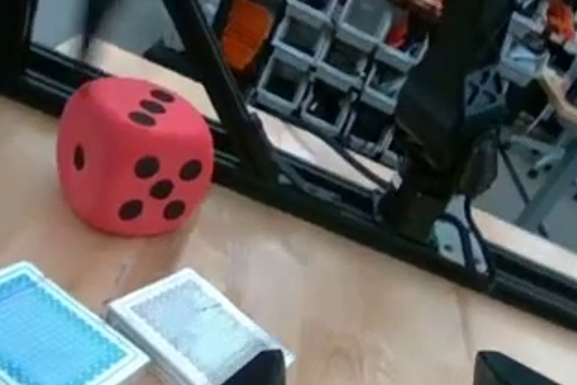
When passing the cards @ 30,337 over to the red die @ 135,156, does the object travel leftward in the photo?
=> no
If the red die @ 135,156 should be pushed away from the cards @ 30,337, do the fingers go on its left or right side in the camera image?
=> left
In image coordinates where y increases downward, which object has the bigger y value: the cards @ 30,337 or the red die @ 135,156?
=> the cards
